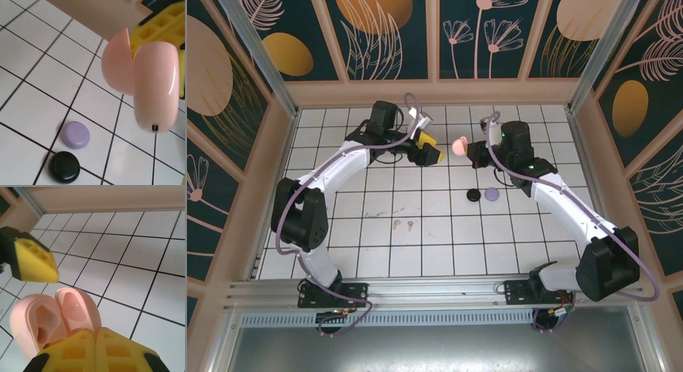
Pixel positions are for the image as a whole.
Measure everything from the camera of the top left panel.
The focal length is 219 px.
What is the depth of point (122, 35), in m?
0.108
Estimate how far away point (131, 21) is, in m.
0.636
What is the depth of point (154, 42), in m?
0.100
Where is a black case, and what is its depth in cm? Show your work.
Pixel: (64, 166)
Opposite edges: (52, 156), (75, 179)
Size in pixels = √((75 - 52)² + (179 - 156)²) = 33 px
Actual size ≈ 4.9 cm
Distance = focal length · actual size / size in pixels = 219 · 4.9 / 33 = 32.5 cm
